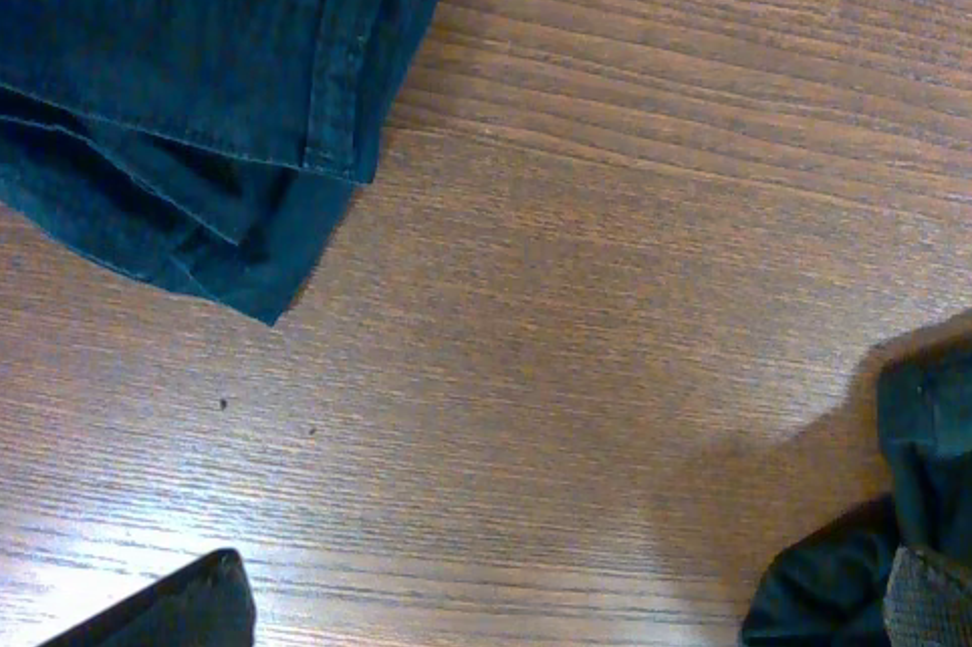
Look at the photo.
Input: What forward advance puts the fingertips level with the dark cloth at (162, 113)?
Output: around 9.8 centimetres
Input: How should I move — left/right, up/down — so the gripper aims at the dark cloth at (162, 113)?
Output: left by 10.1 centimetres and up by 5.4 centimetres
